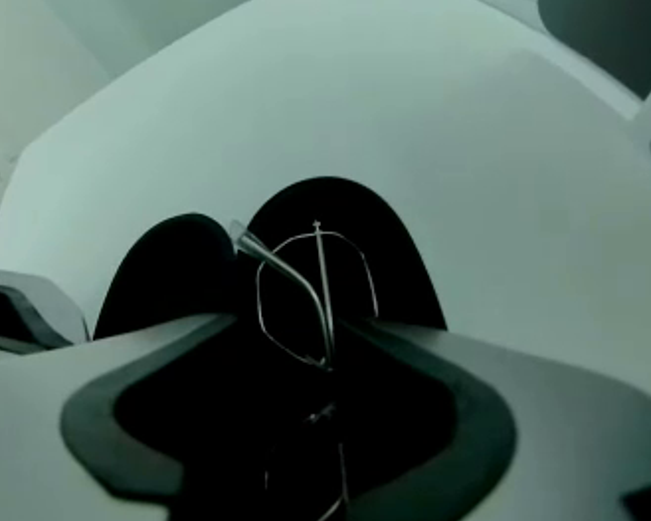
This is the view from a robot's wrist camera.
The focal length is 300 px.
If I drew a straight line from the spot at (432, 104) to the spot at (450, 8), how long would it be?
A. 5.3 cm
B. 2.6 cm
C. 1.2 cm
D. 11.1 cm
D. 11.1 cm
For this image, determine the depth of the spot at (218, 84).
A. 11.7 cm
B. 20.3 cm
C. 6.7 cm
B. 20.3 cm
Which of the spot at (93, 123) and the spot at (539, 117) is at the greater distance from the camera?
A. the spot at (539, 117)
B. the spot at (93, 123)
B. the spot at (93, 123)
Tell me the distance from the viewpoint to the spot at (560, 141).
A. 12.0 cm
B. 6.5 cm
A. 12.0 cm
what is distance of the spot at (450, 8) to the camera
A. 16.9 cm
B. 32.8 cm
A. 16.9 cm
